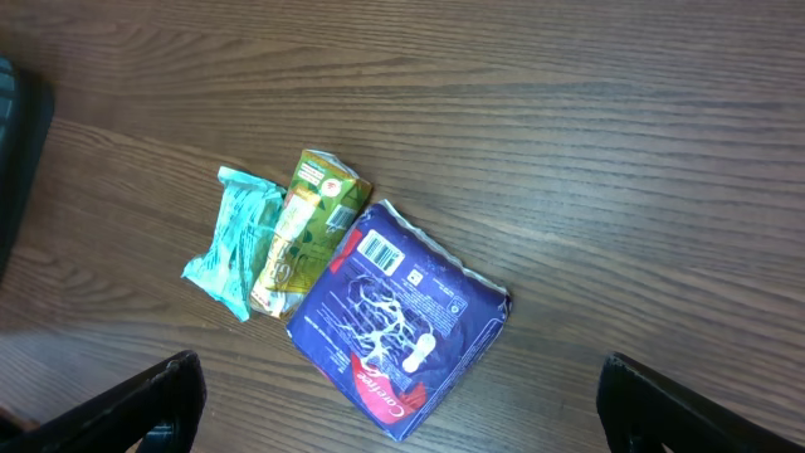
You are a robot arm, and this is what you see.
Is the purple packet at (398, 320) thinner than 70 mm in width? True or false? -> false
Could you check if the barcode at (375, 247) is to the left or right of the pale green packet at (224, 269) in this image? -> right
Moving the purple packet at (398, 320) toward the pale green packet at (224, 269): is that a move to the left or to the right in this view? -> left
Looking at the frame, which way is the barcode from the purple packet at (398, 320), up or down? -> up
